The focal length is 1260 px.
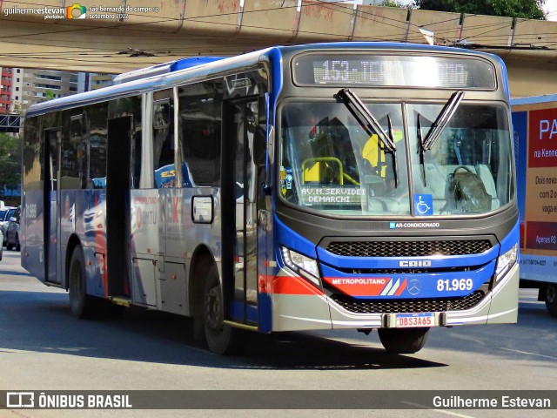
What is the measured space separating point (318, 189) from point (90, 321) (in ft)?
22.3

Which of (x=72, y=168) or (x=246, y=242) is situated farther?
(x=72, y=168)

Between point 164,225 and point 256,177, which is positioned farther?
point 164,225

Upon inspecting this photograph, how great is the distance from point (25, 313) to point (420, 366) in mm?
7550

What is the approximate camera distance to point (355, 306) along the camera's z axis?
11406 mm

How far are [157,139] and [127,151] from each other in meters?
1.48

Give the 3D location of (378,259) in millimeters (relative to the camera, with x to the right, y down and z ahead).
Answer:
(898, 451, 11375)

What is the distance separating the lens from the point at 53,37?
37094mm

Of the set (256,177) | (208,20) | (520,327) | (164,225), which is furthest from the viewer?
(208,20)

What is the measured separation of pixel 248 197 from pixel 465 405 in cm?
329

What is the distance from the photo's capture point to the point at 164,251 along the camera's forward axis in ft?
46.5

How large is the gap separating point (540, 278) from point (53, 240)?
7217mm

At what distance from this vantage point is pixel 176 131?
13.8 m

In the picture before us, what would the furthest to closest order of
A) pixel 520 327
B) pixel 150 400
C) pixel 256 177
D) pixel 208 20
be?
pixel 208 20 → pixel 520 327 → pixel 256 177 → pixel 150 400

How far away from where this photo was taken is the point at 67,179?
18094 millimetres

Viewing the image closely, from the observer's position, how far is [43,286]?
2462cm

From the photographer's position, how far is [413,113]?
463 inches

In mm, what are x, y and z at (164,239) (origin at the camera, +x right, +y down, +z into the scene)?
(-1272, 346, 14141)

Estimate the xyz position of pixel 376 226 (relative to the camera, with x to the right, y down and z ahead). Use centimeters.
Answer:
(88, 16, 1134)

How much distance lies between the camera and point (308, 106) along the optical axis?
1149 centimetres

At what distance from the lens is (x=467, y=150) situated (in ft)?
38.9

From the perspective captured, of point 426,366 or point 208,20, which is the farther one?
point 208,20

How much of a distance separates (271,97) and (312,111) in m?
0.39
